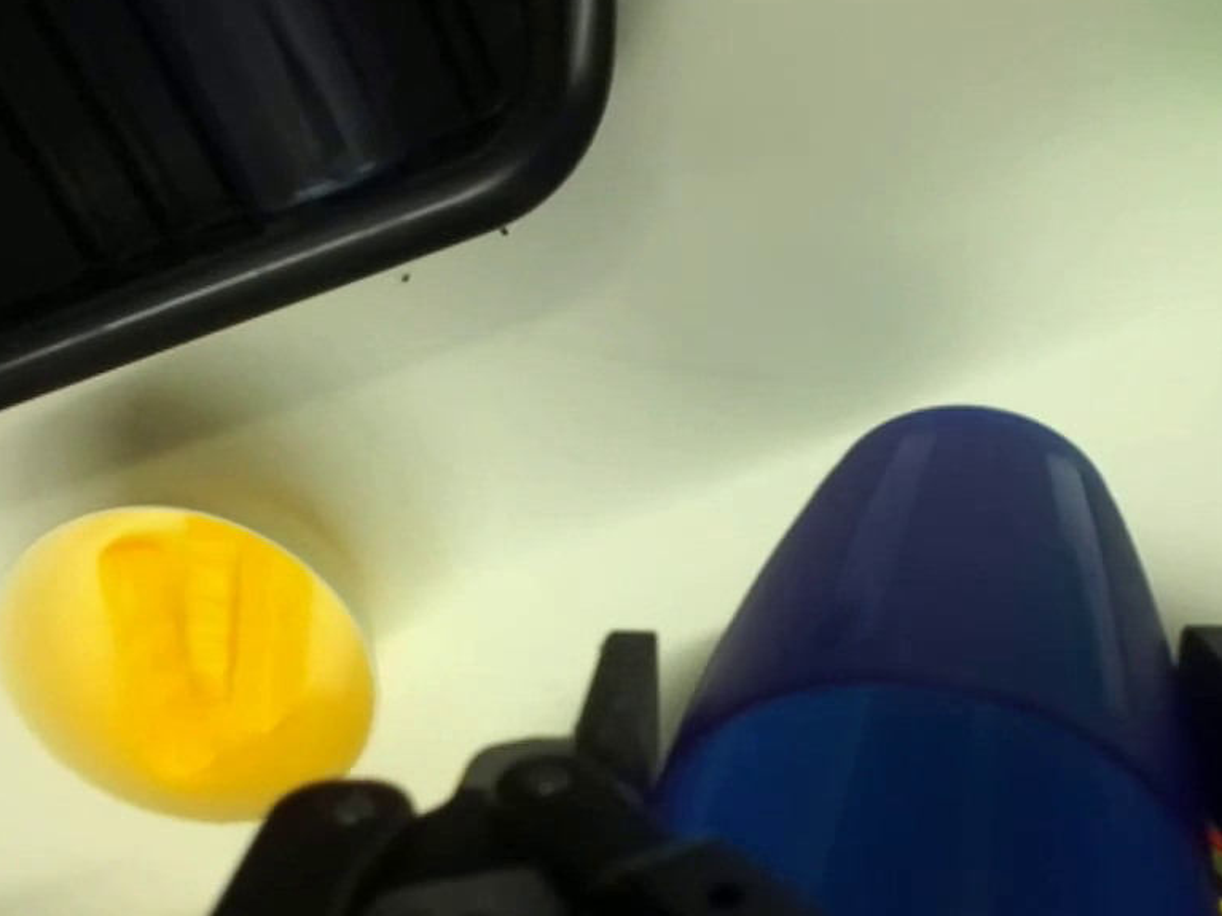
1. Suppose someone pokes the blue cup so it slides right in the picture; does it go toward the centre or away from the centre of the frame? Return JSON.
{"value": "away from the centre"}
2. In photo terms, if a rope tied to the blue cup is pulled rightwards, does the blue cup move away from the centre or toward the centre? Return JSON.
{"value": "away from the centre"}
